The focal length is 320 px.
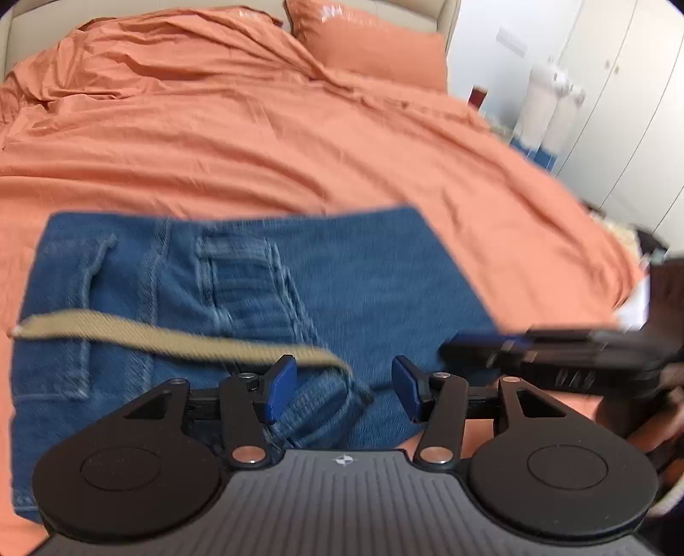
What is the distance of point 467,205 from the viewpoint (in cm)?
53.7

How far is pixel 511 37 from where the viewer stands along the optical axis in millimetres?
1335

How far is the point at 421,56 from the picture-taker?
1.07 m

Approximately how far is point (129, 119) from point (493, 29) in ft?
6.36

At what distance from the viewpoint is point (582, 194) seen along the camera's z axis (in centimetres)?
185.3

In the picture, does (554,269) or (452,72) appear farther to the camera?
(452,72)

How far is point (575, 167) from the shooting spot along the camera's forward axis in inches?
71.88

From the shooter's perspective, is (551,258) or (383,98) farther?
(383,98)

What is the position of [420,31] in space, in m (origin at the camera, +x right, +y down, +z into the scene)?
(0.367, -1.258, 1.176)

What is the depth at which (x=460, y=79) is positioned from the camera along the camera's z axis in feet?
4.85

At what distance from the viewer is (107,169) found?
1.083 feet

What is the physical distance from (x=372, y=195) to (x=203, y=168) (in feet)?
0.82

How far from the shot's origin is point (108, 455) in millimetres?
48

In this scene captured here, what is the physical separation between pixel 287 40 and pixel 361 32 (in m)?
0.37

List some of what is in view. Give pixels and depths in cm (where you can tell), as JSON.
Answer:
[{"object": "orange duvet", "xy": [257, 128], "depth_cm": 53.5}, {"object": "tan drawstring", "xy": [171, 338]}, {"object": "orange pillow", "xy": [368, 43], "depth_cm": 93.1}]

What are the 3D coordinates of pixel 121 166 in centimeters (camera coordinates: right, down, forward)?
(-31.4, -16.5, 34.1)

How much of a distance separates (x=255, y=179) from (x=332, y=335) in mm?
260

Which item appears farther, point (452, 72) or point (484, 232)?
point (452, 72)
